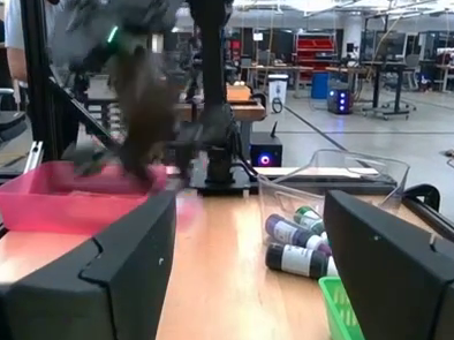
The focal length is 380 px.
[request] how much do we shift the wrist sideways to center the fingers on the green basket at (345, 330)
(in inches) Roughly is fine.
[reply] 4 inches to the right.
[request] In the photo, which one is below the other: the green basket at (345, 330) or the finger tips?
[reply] The green basket at (345, 330).
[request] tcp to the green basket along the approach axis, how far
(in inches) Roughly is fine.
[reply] 6 inches.
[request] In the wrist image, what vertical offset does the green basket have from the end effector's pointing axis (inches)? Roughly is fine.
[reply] 9 inches down.
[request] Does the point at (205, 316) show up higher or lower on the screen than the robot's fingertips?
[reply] Lower.
